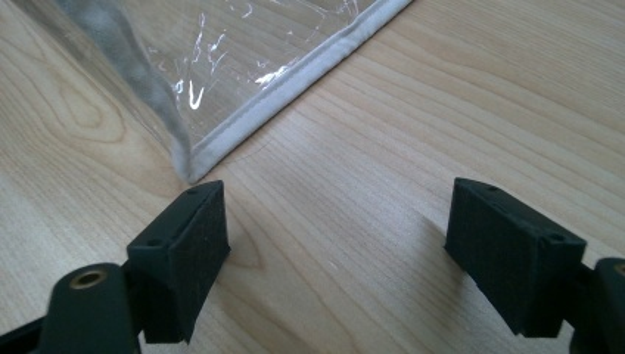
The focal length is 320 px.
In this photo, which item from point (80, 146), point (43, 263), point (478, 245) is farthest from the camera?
point (80, 146)

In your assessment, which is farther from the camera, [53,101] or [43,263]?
[53,101]

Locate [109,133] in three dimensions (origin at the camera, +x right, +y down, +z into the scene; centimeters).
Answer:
(-8.0, -1.7, 12.6)

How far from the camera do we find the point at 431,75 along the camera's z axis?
0.469 feet

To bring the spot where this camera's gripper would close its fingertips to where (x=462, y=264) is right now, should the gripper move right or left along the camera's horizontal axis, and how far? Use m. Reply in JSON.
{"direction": "right", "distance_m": 0.036}

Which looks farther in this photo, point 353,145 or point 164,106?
point 353,145

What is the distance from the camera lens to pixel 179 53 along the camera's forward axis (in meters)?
0.150

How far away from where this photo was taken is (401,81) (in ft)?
0.462

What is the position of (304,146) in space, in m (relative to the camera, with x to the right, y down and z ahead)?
(-0.003, -0.012, 0.124)

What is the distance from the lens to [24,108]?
133 millimetres

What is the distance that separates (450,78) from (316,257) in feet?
0.327

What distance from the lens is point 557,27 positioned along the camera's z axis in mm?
159

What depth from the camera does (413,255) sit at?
0.338ft

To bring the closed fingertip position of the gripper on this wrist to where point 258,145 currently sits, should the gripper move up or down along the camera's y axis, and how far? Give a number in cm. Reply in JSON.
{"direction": "up", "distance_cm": 1.9}

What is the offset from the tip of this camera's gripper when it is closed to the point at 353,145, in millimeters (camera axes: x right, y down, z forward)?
(7, -19, 12)

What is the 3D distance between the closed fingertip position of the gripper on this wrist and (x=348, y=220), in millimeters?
10

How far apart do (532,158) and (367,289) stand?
3.25 inches

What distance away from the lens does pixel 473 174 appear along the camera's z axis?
118 millimetres

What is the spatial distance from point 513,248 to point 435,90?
0.090 metres

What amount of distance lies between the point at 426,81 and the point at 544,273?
3.96 inches

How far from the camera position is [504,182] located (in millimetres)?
116

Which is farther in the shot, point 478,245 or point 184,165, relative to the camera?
point 184,165

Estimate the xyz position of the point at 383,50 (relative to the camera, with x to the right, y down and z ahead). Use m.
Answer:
(0.034, -0.059, 0.151)

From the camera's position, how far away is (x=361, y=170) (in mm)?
119

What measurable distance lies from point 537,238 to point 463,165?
0.062m

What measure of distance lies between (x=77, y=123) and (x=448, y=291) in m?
0.152

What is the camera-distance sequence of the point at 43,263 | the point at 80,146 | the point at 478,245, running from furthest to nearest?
the point at 80,146, the point at 43,263, the point at 478,245
